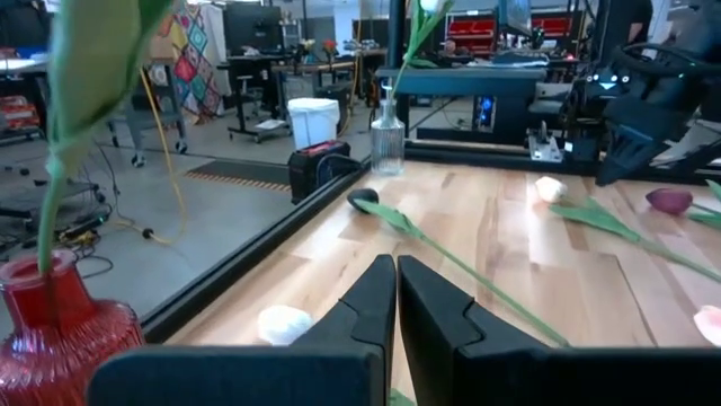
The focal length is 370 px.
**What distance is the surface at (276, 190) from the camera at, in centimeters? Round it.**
About 290 cm.

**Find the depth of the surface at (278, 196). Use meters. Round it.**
Estimated at 2.77 m.

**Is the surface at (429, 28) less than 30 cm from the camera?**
nope

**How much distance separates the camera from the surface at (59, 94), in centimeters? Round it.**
It's 11 cm away.

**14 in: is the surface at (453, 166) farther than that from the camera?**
yep

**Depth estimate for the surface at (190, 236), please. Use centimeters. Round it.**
224 cm from the camera.

